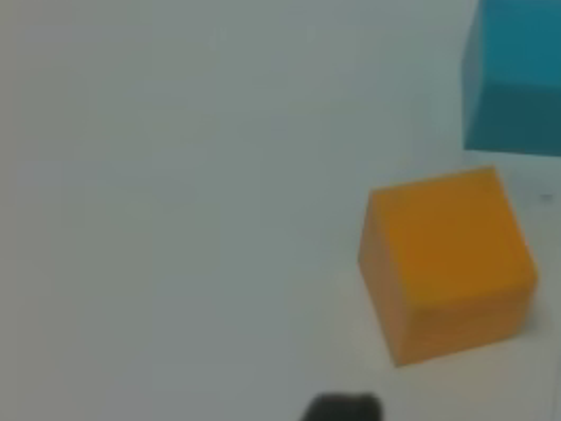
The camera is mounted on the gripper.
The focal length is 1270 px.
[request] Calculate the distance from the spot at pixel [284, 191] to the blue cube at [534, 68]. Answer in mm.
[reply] Approximately 92 millimetres.
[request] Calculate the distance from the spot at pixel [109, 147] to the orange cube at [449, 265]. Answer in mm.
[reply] Approximately 130 millimetres.
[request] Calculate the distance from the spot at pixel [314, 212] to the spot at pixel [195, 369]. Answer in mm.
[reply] Approximately 67 millimetres.
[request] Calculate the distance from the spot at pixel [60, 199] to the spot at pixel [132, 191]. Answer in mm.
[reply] Approximately 22 millimetres.
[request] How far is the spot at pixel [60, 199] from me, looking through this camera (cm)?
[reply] Depth: 42.0 centimetres.
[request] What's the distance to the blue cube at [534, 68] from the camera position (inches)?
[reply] Estimated at 16.0 inches.
